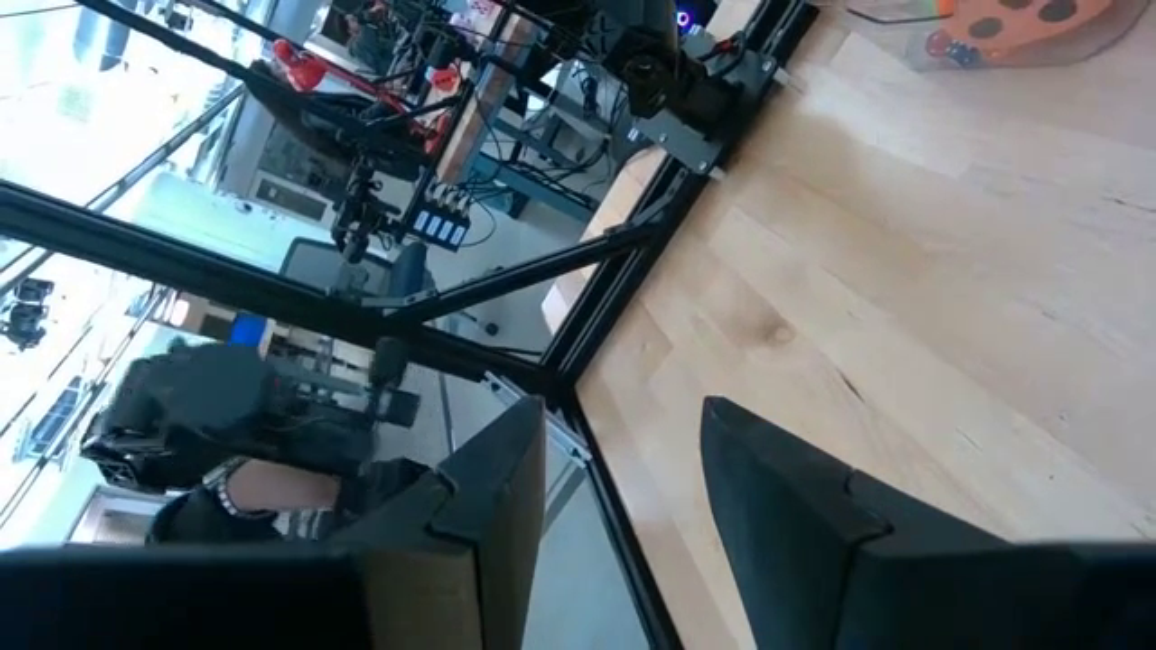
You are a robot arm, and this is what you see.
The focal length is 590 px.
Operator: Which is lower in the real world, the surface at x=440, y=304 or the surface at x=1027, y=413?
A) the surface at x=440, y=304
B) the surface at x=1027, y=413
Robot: B
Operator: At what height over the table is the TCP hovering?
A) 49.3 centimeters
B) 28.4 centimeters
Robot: B
